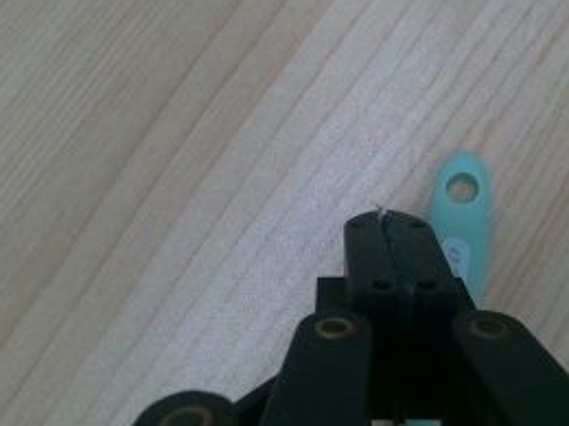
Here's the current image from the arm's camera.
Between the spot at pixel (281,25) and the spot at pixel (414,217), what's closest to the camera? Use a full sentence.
Between the spot at pixel (414,217) and the spot at pixel (281,25), the nearer to the camera turns out to be the spot at pixel (414,217).
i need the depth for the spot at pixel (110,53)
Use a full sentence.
From the viewpoint of this photo, the spot at pixel (110,53) is 0.138 m away.
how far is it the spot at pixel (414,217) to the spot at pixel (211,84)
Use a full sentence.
A string stretched from the spot at pixel (414,217) to the spot at pixel (211,84) would measure 0.065 m.
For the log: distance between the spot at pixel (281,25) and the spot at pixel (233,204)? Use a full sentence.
The spot at pixel (281,25) and the spot at pixel (233,204) are 0.049 m apart.
